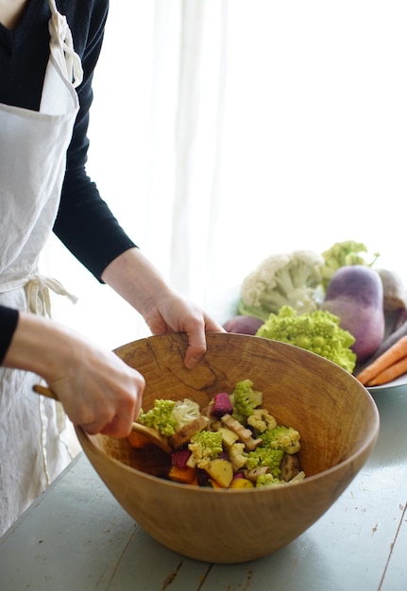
How long is the cut vegetable piece at (188, 431) at its longest point? Round it. Answer: 0.05 m
Compare the cut vegetable piece at (188, 431) with the romanesco broccoli at (312, 334): which one is closer to the camera? Answer: The cut vegetable piece
At what distance from the camera does the wooden spoon at (134, 427) appear? Round it. Answer: 1.08 m
Q: distance between the romanesco broccoli at (312, 334) and the wooden spoon at (134, 427)? Round it. Answer: 0.38 m
